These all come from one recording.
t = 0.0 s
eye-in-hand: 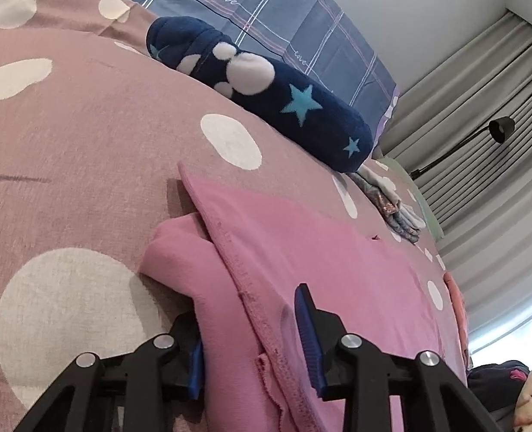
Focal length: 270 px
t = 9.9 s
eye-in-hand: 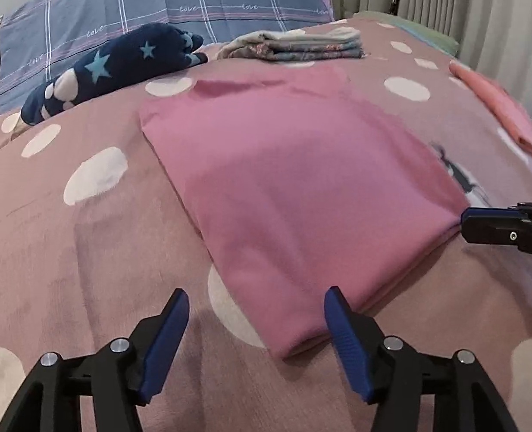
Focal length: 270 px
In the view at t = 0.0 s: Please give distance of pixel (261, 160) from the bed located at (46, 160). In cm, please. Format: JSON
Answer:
{"answer_cm": 17.8}
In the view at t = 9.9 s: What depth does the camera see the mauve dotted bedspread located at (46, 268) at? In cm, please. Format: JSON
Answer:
{"answer_cm": 13.0}
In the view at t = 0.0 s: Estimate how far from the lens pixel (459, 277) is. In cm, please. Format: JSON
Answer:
{"answer_cm": 110.9}
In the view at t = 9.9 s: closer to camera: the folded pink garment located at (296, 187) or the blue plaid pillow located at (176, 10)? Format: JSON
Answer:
{"answer": "folded pink garment"}
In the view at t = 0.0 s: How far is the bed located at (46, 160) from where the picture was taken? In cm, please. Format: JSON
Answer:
{"answer_cm": 9.1}
